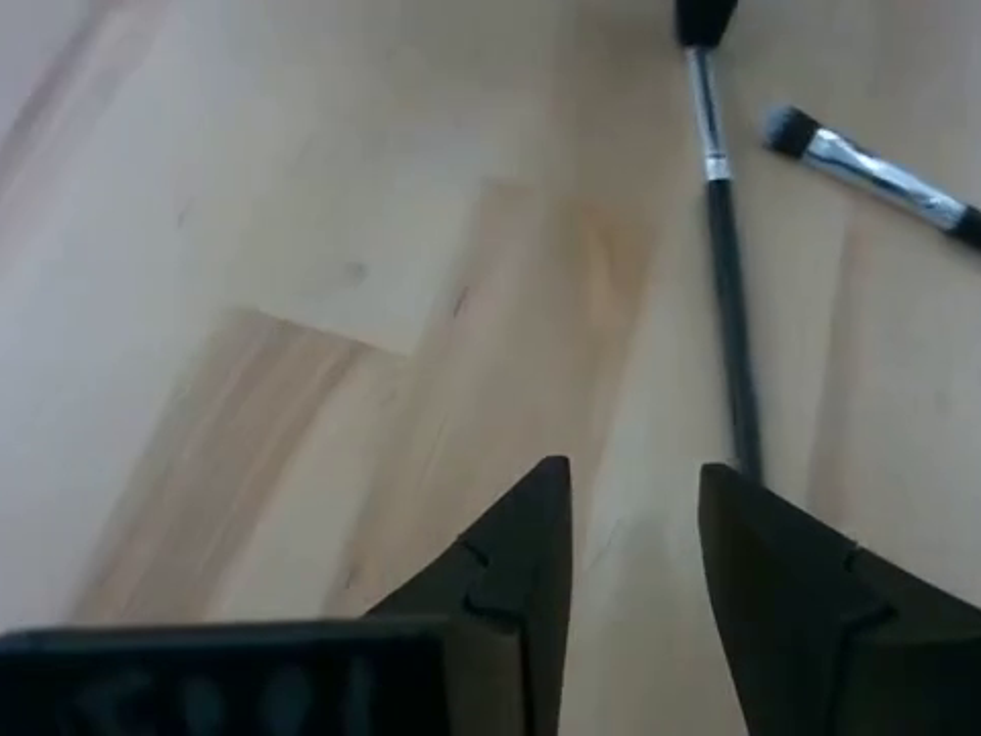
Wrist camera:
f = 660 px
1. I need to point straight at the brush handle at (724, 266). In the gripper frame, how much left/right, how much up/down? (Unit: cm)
Right 2.1 cm; up 2.7 cm.
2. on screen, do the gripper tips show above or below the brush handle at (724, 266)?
Below.
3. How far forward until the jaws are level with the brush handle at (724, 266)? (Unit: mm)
51 mm.
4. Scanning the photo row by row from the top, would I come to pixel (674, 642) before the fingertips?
No.
